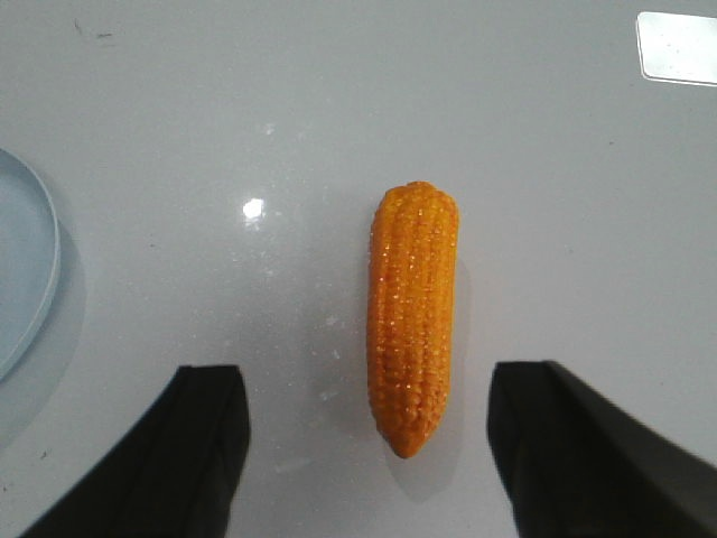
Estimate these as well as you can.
| pixel [640, 123] depth estimate | 35.7cm |
| pixel [413, 467] depth estimate | 26.6cm |
| pixel [568, 448] depth estimate | 8.7cm |
| pixel [701, 478] depth estimate | 7.2cm |
| pixel [340, 253] depth estimate | 31.6cm |
| pixel [150, 391] depth estimate | 28.1cm |
| Euclidean distance pixel [701, 478] to pixel [150, 391] | 26.0cm |
